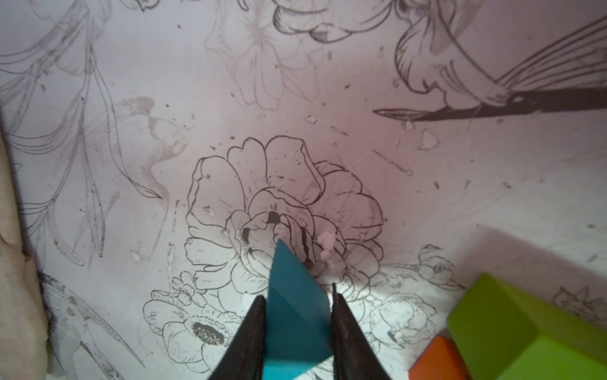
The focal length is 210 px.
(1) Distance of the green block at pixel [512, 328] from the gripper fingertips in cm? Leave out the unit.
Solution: 7.6
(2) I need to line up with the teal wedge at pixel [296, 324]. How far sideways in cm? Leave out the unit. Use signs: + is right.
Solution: -0.1
